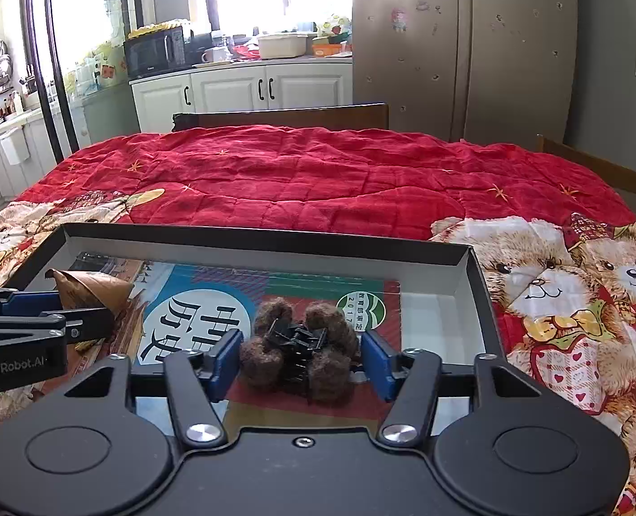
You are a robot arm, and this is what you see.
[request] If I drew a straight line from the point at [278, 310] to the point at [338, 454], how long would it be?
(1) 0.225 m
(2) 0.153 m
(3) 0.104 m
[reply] (3)
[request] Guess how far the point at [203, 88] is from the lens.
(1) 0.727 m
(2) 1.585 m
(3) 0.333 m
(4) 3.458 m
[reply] (2)
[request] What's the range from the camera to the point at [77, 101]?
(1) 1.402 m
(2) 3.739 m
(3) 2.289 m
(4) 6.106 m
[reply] (1)
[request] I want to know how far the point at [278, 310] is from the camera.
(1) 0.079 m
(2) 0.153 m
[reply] (2)
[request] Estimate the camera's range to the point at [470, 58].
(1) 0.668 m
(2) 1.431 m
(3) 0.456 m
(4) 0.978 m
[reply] (4)
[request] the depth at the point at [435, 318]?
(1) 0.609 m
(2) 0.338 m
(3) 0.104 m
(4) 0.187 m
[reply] (4)
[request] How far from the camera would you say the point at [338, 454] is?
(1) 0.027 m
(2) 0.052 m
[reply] (2)
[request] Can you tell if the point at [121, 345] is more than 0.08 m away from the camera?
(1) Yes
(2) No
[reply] (1)
